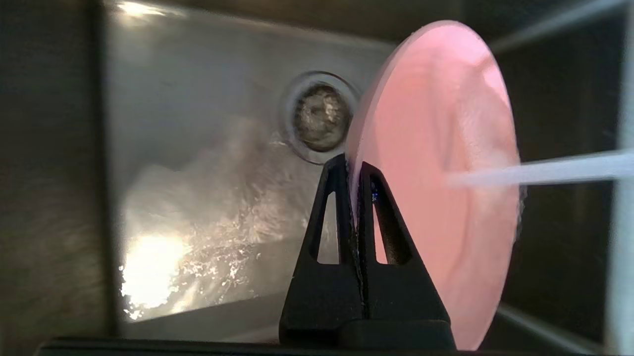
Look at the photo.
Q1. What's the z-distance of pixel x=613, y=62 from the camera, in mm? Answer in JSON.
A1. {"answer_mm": 349}

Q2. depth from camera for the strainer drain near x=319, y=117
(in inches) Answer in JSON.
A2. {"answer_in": 16.4}

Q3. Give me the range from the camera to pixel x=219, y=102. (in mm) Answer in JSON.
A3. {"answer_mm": 364}

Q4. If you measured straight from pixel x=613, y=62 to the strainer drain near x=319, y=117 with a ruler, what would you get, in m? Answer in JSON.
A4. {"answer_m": 0.331}

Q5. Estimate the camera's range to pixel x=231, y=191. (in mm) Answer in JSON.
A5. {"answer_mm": 377}

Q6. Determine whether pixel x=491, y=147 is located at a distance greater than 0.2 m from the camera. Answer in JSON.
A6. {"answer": true}

